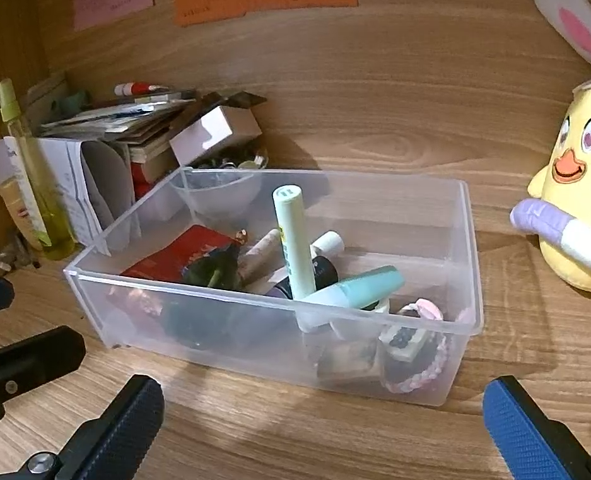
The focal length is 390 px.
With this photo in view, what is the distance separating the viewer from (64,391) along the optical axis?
241mm

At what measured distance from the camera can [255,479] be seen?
181mm

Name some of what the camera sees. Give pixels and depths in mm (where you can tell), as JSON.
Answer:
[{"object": "bin", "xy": [469, 245], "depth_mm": 214}, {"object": "pink bracelet", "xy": [423, 358]}]

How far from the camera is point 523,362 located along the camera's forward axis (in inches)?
8.61

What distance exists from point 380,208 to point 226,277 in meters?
0.138

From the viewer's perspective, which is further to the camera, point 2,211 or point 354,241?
point 2,211

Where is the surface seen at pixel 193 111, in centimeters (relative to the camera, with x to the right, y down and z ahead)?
(-10.4, -13.1, 37.0)

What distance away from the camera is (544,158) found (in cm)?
33.5

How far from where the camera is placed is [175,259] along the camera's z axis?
12.61 inches

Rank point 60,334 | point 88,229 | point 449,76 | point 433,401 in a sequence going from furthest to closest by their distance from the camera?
point 88,229 → point 449,76 → point 433,401 → point 60,334

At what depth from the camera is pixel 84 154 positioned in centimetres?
33.1

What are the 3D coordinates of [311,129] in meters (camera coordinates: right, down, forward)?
(0.017, -0.122, 0.416)

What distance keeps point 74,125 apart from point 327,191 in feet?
0.946

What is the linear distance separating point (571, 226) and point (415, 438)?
17.0 centimetres

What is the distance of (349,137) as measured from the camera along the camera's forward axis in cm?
40.6

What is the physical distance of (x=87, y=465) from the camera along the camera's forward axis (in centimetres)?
6.5

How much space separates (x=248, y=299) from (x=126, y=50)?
41.7 centimetres

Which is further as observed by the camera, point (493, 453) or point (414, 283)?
point (414, 283)
